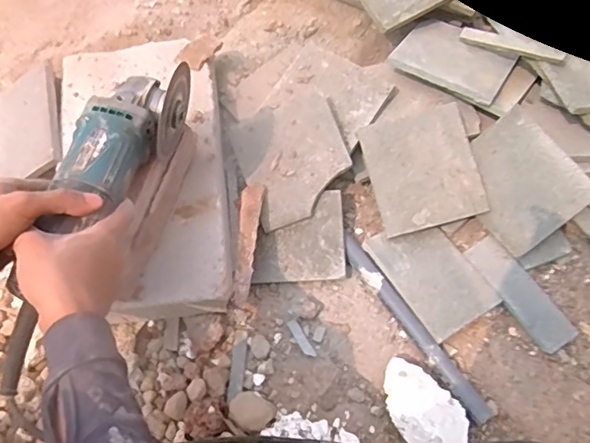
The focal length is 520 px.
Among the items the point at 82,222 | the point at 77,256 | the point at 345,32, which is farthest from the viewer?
the point at 345,32

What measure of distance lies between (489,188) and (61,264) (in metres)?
0.513

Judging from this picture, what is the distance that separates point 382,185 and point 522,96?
23.9 centimetres

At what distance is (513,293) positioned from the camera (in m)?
0.630

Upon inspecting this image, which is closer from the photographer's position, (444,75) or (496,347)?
(496,347)

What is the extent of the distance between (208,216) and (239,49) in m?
0.301

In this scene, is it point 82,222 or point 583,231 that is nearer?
point 82,222

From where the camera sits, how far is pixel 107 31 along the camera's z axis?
0.758 meters

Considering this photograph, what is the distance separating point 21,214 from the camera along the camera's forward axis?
393mm

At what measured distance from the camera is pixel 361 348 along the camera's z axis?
62.4 centimetres

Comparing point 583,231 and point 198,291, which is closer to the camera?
point 198,291

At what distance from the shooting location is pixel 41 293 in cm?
36.8

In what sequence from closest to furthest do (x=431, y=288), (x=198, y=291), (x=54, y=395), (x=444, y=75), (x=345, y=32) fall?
(x=54, y=395), (x=198, y=291), (x=431, y=288), (x=444, y=75), (x=345, y=32)

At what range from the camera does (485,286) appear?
0.639m

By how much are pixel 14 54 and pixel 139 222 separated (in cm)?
43.7

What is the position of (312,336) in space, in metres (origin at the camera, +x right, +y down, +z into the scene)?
(0.021, 0.140, 0.632)

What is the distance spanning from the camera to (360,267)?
64.7cm

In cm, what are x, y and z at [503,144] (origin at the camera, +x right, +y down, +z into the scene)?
(26.6, -9.8, 65.7)

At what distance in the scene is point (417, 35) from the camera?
75.1cm

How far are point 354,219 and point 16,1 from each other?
2.143 feet

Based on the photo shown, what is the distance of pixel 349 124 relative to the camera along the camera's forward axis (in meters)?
0.690

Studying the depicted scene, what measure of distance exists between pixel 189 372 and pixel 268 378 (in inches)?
3.65

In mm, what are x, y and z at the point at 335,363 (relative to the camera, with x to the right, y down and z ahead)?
(48, 171, 620)
